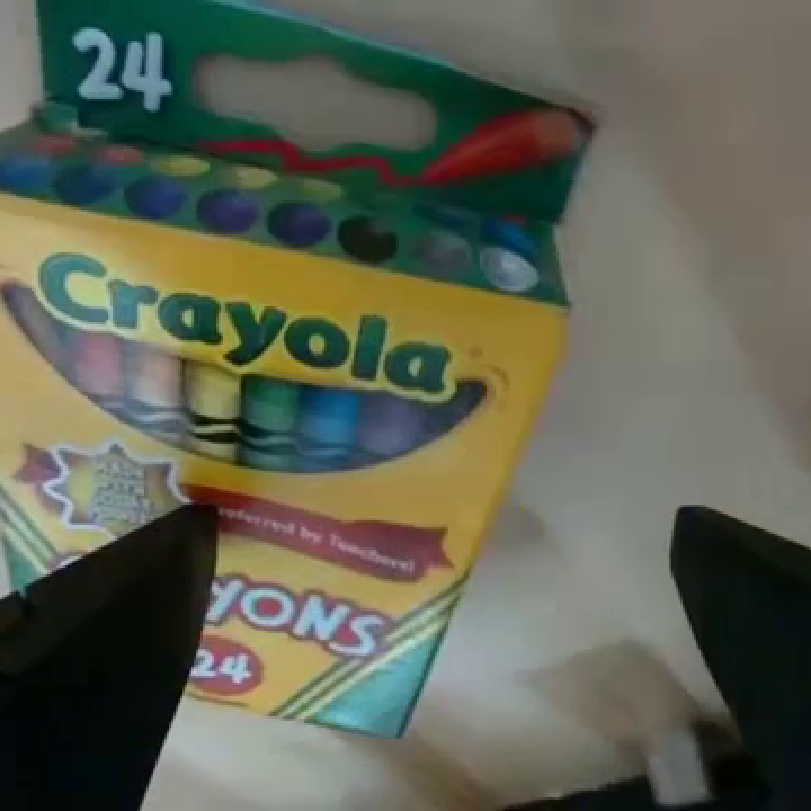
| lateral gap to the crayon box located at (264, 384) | Left by 2.5 cm |
